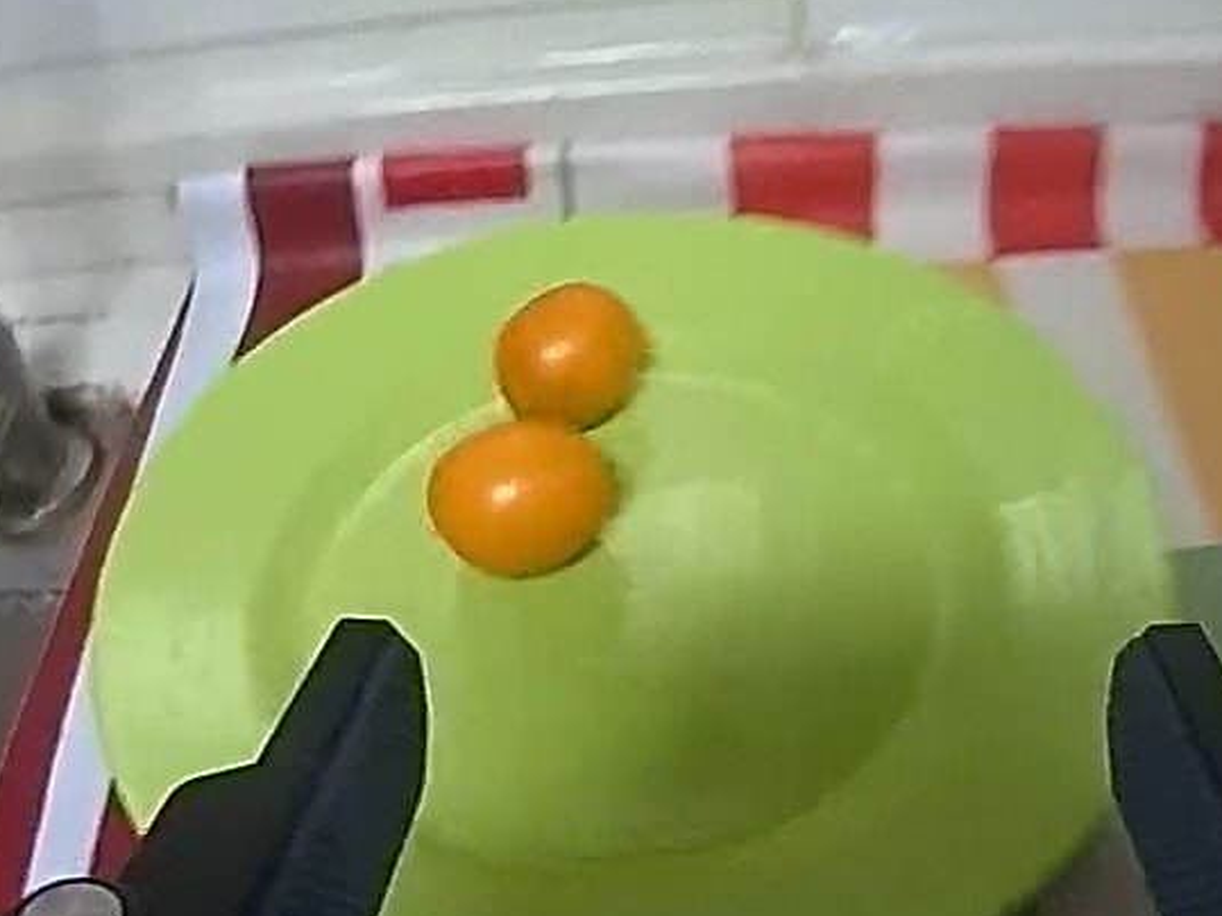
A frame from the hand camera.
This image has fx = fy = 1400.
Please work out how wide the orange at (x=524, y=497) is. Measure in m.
0.038 m

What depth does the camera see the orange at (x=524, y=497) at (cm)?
28.4 cm

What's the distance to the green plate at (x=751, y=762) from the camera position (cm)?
25.3 cm

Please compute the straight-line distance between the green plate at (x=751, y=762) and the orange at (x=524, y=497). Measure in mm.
73 mm

